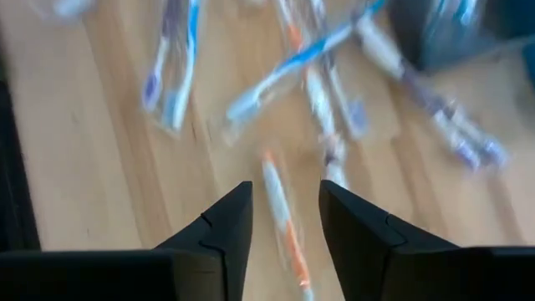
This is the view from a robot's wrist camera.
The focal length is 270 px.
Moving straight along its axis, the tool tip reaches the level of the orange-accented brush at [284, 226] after 9.6 centimeters.
